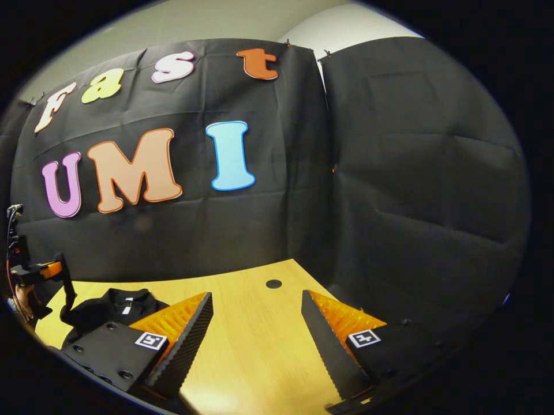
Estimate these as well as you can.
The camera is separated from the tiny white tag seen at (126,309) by 14.0 inches.
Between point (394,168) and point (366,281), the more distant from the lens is point (366,281).
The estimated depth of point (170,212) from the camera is 23.9 inches.
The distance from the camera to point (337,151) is 35.5 inches.
